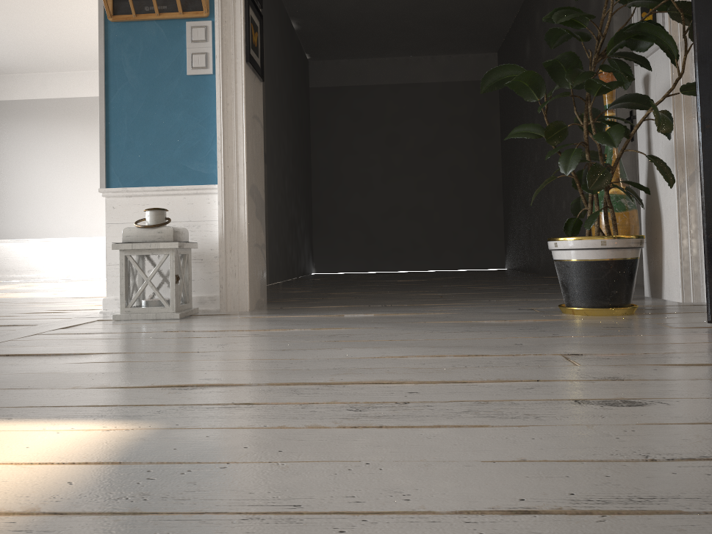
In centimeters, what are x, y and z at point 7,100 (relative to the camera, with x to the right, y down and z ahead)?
(-506, -242, 928)

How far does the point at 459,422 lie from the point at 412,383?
300 millimetres

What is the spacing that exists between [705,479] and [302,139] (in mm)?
7769

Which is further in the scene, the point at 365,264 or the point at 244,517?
the point at 365,264

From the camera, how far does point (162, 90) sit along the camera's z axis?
3060 millimetres

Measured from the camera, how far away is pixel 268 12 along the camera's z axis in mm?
6013

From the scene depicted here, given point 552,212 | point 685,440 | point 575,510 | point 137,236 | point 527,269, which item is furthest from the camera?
point 527,269

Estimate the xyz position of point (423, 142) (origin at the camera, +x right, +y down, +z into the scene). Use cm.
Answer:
(94, -173, 895)

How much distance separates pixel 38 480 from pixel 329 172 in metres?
8.42

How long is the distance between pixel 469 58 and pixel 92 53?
5.09 m

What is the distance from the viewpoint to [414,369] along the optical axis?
4.59 ft

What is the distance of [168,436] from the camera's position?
931 mm

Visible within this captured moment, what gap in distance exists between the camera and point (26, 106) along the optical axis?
9263mm

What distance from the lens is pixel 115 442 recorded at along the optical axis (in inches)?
35.7

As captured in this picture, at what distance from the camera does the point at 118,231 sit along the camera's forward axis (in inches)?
121

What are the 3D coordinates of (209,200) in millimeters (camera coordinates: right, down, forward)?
(-691, -316, 3053)

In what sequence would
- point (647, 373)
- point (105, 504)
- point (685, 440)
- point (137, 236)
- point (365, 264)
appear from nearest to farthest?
1. point (105, 504)
2. point (685, 440)
3. point (647, 373)
4. point (137, 236)
5. point (365, 264)

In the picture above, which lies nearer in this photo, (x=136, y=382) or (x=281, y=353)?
(x=136, y=382)

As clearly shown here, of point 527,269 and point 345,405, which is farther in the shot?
point 527,269

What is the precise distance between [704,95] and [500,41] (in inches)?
271

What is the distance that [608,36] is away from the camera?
4.46 m

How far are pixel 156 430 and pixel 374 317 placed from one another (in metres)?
1.67

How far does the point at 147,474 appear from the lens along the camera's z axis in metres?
0.78
